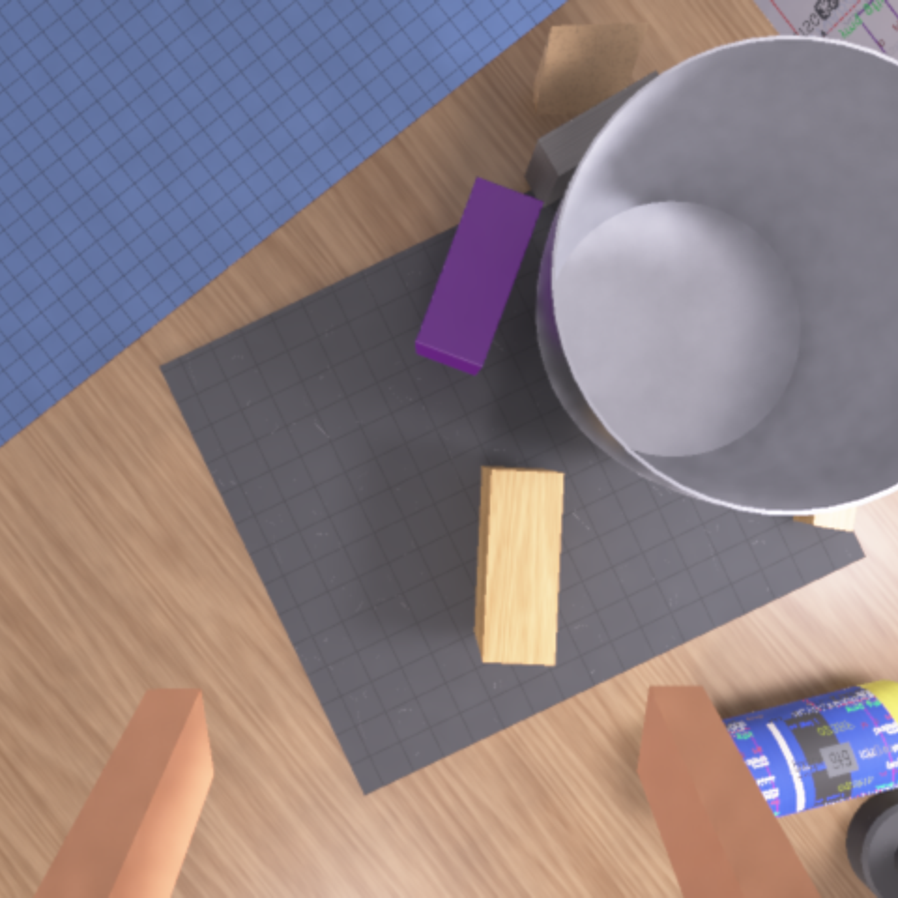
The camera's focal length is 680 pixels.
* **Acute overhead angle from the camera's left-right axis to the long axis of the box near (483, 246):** 70°
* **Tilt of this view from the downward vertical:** 2°
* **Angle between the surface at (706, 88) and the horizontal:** 86°
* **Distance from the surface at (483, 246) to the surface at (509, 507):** 18.2 cm
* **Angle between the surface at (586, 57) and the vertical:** 18°
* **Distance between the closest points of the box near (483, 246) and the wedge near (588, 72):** 8.8 cm
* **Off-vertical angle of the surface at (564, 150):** 90°
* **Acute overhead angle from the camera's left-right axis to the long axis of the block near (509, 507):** 87°
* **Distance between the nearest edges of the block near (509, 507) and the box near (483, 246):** 7.1 cm
